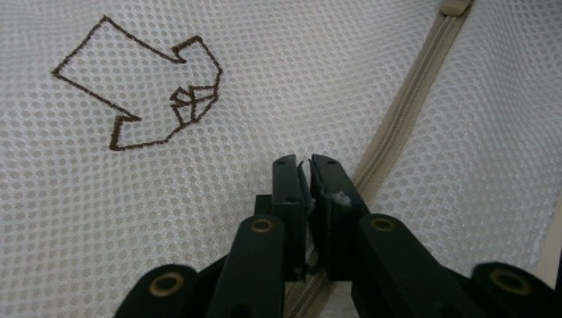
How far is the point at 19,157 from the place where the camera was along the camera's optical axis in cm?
10.5

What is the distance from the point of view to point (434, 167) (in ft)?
0.359

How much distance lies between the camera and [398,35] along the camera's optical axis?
14.7cm

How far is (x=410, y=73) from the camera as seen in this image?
5.24 inches

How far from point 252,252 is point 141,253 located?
0.058 meters

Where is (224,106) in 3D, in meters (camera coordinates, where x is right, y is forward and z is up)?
(-0.026, 0.132, 0.024)

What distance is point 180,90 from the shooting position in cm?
13.0

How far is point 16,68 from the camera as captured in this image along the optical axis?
11.6 centimetres

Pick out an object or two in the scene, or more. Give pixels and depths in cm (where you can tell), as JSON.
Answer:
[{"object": "mesh", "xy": [131, 212]}, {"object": "zipper", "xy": [403, 105], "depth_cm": 12.6}]

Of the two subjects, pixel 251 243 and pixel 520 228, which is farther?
pixel 520 228

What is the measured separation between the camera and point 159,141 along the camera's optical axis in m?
0.120

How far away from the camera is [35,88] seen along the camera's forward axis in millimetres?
112

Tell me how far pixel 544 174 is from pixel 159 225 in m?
0.156

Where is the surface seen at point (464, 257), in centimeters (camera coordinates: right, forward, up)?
(6.4, 10.0, -3.5)

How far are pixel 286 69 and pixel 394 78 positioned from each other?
5.2 cm

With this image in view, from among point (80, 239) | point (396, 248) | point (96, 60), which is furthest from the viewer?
point (96, 60)

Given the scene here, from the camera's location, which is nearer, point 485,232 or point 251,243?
point 251,243

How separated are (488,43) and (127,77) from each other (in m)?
0.167
